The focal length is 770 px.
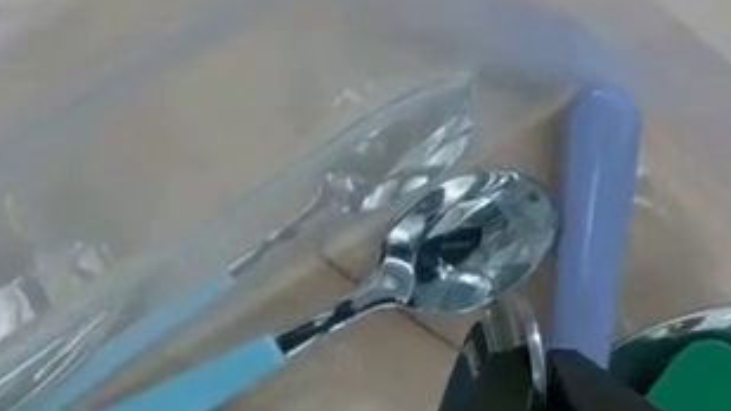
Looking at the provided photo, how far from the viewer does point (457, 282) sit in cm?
18.7

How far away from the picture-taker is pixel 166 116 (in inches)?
7.74

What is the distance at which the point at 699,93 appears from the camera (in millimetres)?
198

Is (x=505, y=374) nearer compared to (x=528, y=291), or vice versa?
(x=505, y=374)

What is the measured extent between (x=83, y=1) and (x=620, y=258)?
0.141 m

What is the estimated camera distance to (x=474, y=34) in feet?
0.642

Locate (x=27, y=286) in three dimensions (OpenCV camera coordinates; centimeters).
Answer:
(-8.1, 2.0, 20.1)

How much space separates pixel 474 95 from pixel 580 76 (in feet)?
0.093

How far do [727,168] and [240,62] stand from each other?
0.131m

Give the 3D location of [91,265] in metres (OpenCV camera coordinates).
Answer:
(-0.066, 0.015, 0.200)

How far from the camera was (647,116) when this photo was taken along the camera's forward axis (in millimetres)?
199

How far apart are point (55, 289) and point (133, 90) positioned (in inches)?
2.07

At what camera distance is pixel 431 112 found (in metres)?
0.198

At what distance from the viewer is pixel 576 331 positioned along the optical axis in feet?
0.605

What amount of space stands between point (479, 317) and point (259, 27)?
0.088 m

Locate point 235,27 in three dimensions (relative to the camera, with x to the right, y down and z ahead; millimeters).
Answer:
(-30, -42, 194)

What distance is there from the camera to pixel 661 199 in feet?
0.662

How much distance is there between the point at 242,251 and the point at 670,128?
117 millimetres

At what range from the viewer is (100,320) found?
0.662 ft

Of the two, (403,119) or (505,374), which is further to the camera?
(403,119)

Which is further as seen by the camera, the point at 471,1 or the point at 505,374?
the point at 471,1
